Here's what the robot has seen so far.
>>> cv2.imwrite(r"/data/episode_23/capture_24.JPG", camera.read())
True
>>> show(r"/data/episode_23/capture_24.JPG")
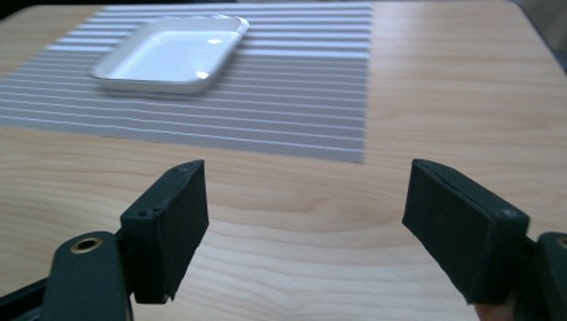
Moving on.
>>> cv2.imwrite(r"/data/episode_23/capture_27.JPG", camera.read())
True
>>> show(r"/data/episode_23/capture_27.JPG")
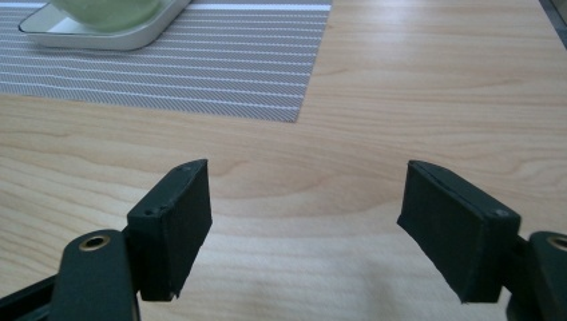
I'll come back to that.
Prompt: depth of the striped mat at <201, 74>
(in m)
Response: 0.23 m

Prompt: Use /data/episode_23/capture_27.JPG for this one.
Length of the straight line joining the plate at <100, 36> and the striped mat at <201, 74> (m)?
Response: 0.11 m

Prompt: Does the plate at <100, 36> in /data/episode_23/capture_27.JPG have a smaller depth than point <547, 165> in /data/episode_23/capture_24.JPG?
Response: No

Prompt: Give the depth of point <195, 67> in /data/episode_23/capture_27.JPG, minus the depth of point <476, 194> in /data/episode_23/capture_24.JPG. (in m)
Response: 0.17 m

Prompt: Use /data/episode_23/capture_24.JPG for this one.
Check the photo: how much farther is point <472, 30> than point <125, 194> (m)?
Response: 0.11 m

